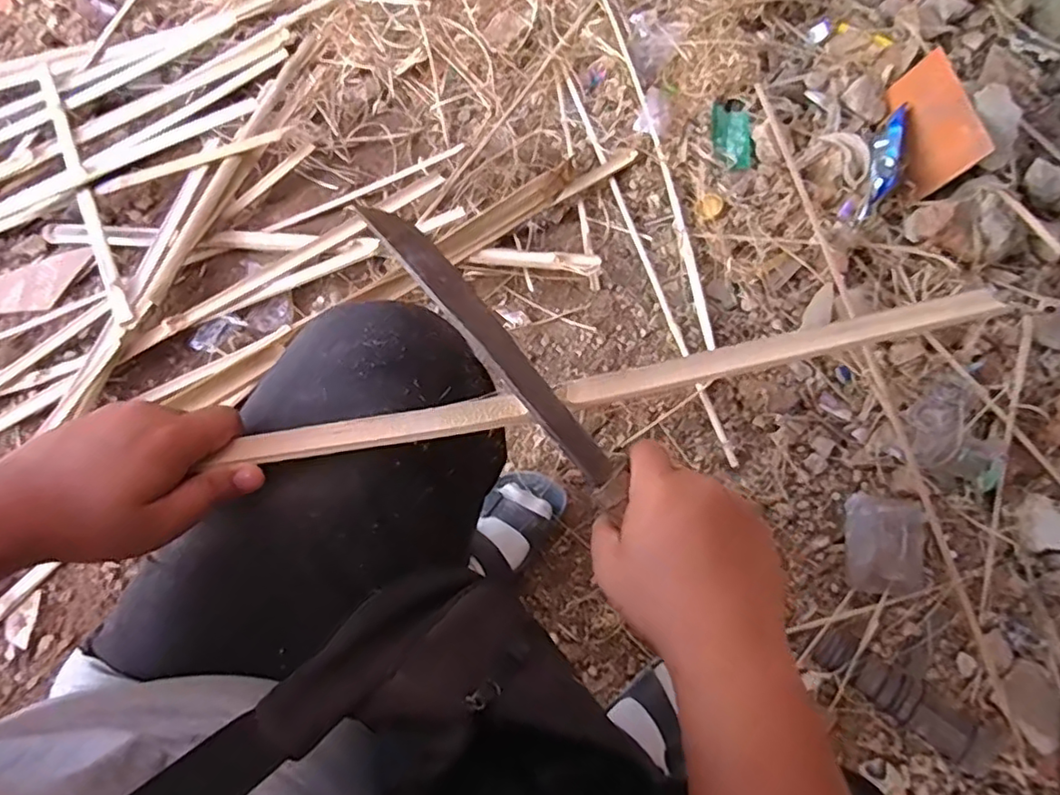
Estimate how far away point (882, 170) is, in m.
0.87
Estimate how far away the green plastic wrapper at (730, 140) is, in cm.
94.6
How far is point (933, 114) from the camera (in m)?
0.90
